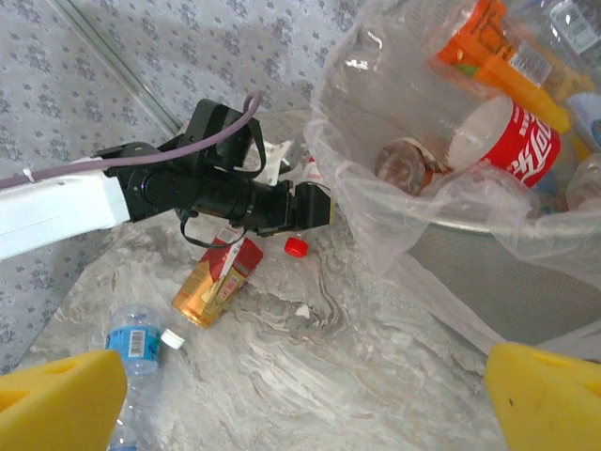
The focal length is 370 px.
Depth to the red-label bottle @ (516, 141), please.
~24.7 centimetres

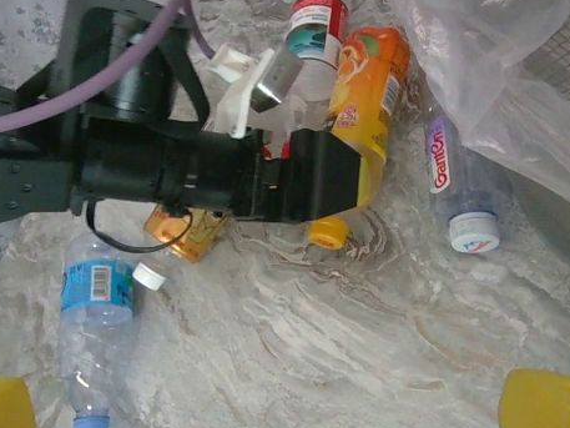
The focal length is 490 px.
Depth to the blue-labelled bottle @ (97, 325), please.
~46.7 centimetres

